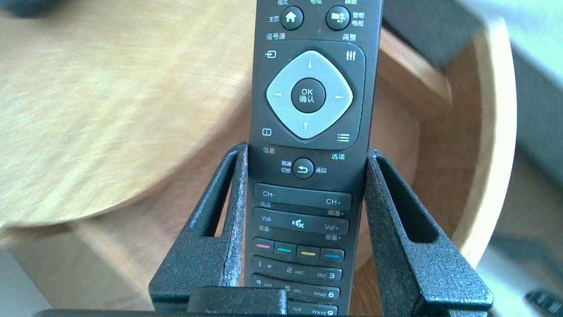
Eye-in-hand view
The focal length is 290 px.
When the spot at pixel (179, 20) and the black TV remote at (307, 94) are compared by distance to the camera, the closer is the black TV remote at (307, 94).
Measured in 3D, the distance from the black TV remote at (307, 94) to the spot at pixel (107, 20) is 7.6 inches.
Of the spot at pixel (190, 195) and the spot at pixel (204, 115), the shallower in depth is the spot at pixel (204, 115).
